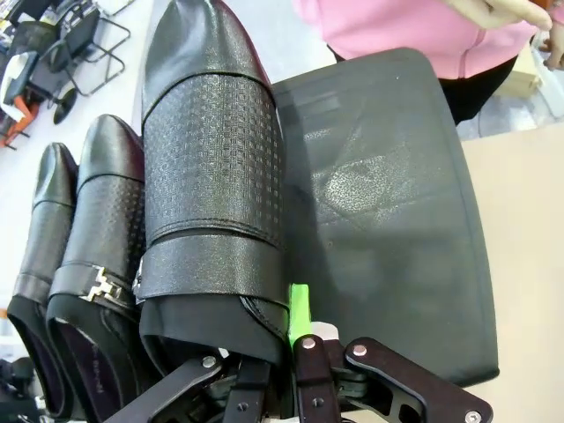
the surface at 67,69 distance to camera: 188.8 cm
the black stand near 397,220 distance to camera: 20.4 cm
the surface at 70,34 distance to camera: 162.9 cm
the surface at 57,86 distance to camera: 214.5 cm
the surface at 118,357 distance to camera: 16.9 cm
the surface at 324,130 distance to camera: 21.6 cm
